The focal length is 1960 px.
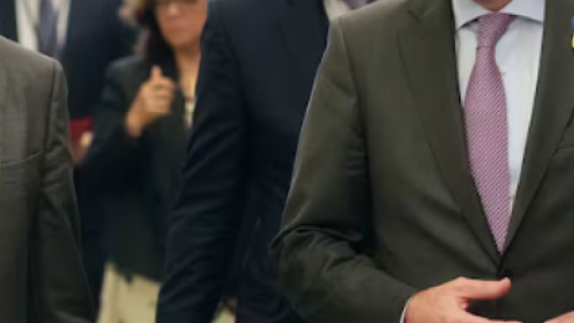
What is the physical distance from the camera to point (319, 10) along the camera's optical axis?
137 inches

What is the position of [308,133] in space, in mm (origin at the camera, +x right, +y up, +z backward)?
(31, 41, -2820)

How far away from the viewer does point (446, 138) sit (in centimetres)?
272

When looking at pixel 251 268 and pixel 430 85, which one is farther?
pixel 251 268

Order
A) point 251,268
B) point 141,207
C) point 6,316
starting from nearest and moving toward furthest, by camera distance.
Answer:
point 6,316, point 251,268, point 141,207

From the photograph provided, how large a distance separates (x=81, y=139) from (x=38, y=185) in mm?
3447

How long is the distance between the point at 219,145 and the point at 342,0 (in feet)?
1.14

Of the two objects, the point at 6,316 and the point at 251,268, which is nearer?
the point at 6,316

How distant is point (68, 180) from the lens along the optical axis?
113 inches

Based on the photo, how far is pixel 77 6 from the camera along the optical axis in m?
6.57

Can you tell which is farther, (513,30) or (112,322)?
(112,322)

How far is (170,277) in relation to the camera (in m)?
3.55

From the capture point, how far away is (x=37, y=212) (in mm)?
2835

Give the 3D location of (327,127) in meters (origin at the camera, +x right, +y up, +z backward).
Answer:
(0.06, 0.05, -2.80)

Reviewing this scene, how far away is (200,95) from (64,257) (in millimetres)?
707

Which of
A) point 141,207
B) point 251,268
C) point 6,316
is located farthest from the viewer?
point 141,207

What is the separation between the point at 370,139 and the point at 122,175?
10.4 ft

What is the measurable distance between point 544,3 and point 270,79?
0.74 meters

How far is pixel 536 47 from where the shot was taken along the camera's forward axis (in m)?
2.79

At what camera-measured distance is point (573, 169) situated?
2.68 m

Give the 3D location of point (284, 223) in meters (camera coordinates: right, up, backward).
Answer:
(0.00, -0.09, -2.84)

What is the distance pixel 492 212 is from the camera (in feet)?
8.90

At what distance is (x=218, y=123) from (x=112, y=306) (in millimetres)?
2600
